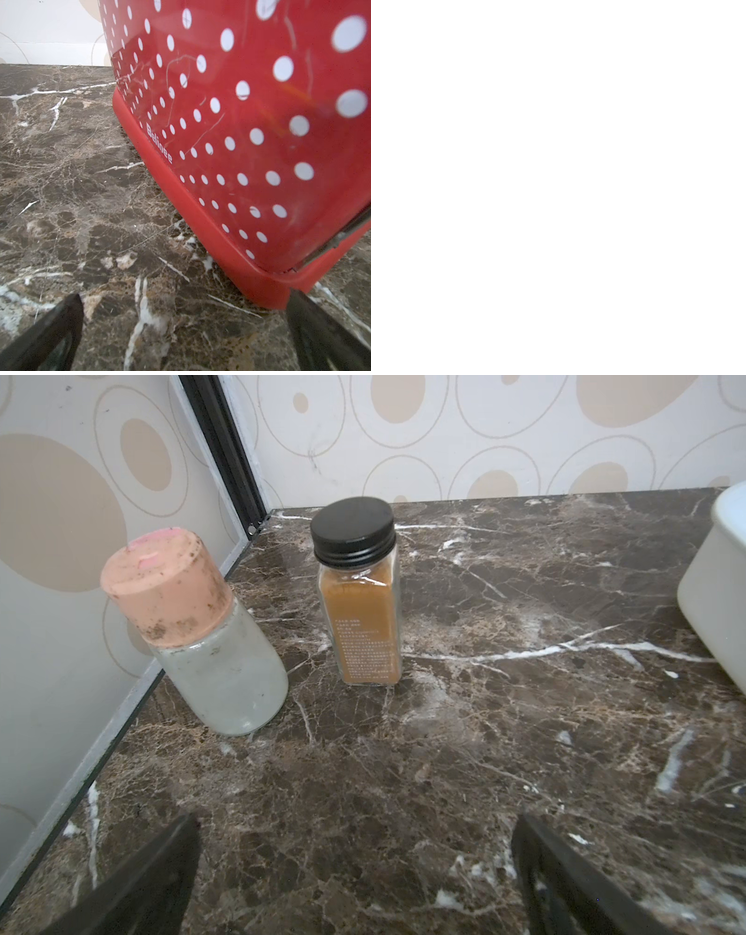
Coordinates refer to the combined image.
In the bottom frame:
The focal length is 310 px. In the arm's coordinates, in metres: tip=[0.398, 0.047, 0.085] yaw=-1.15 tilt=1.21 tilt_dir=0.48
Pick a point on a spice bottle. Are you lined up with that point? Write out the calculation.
Spice bottle: pixel (363, 617)
Spot straight below the gripper: (379, 878)
Offset right in the picture ≈ 0.003 m
Offset up in the picture ≈ 0.102 m
Picture right, in the arm's axes = (cos(yaw), sin(yaw)) = (cos(-1.15), sin(-1.15)) = (0.408, -0.913)
Picture up, in the arm's axes = (-sin(yaw), cos(yaw)) = (0.913, 0.408)
Move = offset right · picture right + offset up · picture up = 0.003 · (0.408, -0.913) + 0.102 · (0.913, 0.408) = (0.094, 0.039) m
Goal = tip + move = (0.398, 0.047) + (0.094, 0.039) = (0.492, 0.086) m
Distance to move = √(0.094² + 0.039²) = 0.102 m
Lined up (within 0.02 m)? 0.102 ≥ 0.02, so no
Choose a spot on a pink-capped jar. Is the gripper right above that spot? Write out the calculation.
Pink-capped jar: pixel (211, 646)
Spot straight below the gripper: (379, 878)
Offset right in the picture ≈ -0.075 m
Offset up in the picture ≈ 0.085 m
Picture right, in the arm's axes = (cos(yaw), sin(yaw)) = (cos(-1.15), sin(-1.15)) = (0.408, -0.913)
Picture up, in the arm's axes = (-sin(yaw), cos(yaw)) = (0.913, 0.408)
Move = offset right · picture right + offset up · picture up = -0.075 · (0.408, -0.913) + 0.085 · (0.913, 0.408) = (0.047, 0.103) m
Goal = tip + move = (0.398, 0.047) + (0.047, 0.103) = (0.445, 0.150) m
Distance to move = √(0.047² + 0.103²) = 0.113 m
Lined up (within 0.02 m)? 0.113 ≥ 0.02, so no
